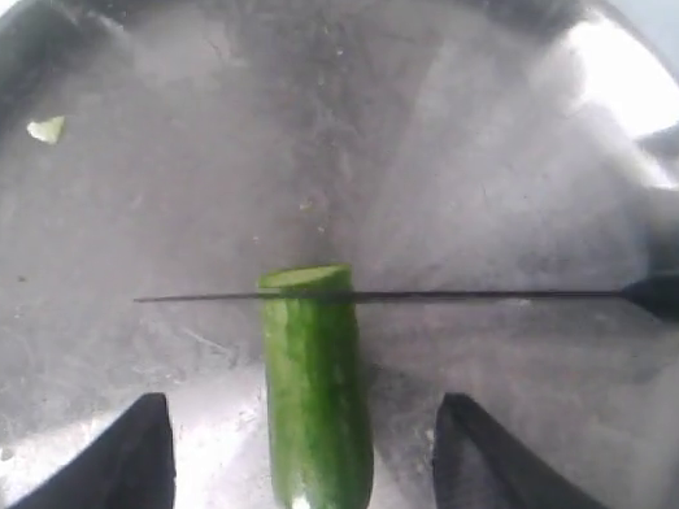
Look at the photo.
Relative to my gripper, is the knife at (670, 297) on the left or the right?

right

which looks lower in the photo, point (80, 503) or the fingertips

Point (80, 503).

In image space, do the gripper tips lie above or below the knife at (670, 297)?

Below.

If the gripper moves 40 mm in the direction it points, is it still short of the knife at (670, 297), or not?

Yep.

